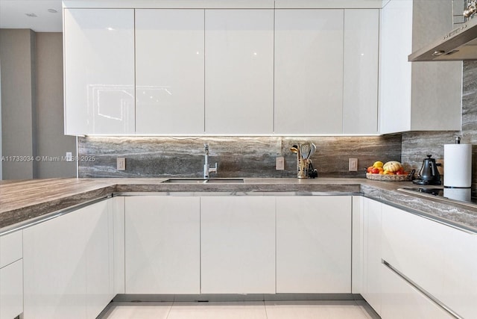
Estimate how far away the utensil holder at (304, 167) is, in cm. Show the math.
Opposite edges: (301, 157), (300, 178)
True size ≈ 18.3 cm
Apparent size = √((301 - 300)² + (178 - 157)²) = 21 px
Focal length ≈ 300 px
Depth = focal length × true size / apparent size = 300 × 18.3 / 21 = 261.4 cm
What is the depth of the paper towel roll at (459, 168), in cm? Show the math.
Opposite edges: (458, 143), (457, 188)
True size ≈ 26.1 cm
Apparent size = √((458 - 457)² + (188 - 143)²) = 45 px
Depth = focal length × true size / apparent size = 300 × 26.1 / 45 = 174.0 cm
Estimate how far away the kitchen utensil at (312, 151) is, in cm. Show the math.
Opposite edges: (312, 142), (309, 158)
True size ≈ 13.7 cm
Apparent size = √((312 - 309)² + (158 - 142)²) = 16 px
Depth = focal length × true size / apparent size = 300 × 13.7 / 16 = 256.9 cm
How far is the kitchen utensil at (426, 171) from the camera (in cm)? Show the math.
Opposite edges: (427, 154), (427, 185)
True size ≈ 20.0 cm
Apparent size = 185 - 154 = 31 px
Depth = focal length × true size / apparent size = 300 × 20.0 / 31 = 193.5 cm
